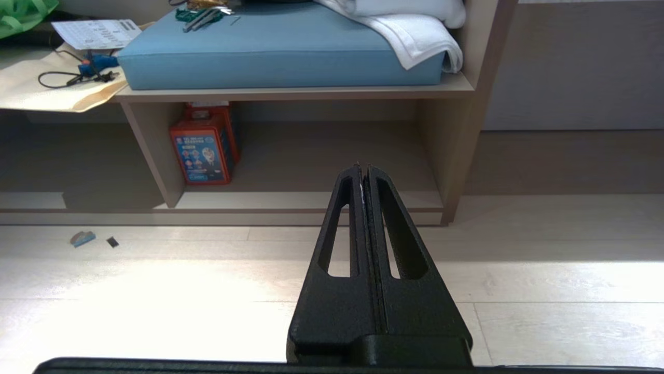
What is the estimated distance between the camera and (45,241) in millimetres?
972

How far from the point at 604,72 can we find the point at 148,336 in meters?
1.66

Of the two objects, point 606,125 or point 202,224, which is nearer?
point 202,224

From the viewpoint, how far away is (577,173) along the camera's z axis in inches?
45.95

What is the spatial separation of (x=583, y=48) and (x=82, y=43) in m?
1.58

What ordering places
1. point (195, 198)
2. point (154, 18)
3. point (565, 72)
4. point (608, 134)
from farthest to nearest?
point (608, 134)
point (565, 72)
point (154, 18)
point (195, 198)

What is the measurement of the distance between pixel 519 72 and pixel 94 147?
1.56 metres

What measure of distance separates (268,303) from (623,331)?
81.5 cm

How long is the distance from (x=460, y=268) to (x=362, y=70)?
565 millimetres

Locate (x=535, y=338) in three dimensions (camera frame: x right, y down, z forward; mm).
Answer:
(447, 332, 748)

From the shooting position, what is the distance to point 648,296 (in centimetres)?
82.1

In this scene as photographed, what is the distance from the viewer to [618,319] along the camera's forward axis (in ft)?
2.56

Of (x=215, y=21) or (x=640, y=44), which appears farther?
(x=640, y=44)

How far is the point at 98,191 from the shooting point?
3.379 feet

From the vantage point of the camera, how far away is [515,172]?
1180 millimetres

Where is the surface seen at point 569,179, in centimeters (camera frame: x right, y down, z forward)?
(80.2, -3.5, 114.5)

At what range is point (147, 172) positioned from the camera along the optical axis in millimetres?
1091

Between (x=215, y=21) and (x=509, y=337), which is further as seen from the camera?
(x=215, y=21)

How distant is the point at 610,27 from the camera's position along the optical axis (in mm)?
1130

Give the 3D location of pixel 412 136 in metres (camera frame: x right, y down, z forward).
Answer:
(0.281, -0.194, 1.224)

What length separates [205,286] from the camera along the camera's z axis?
85.7cm

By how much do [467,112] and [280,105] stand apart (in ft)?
2.40

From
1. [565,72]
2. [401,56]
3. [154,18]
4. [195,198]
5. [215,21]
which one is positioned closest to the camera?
[401,56]
